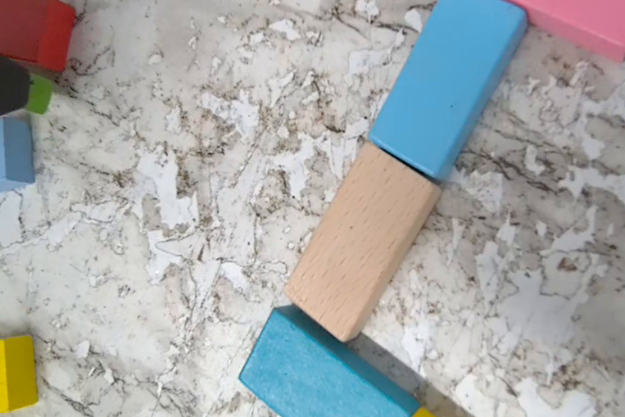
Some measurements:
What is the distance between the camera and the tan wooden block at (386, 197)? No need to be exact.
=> 19 cm
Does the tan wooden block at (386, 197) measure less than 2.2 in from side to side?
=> yes
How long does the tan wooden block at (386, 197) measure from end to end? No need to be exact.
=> 6 cm
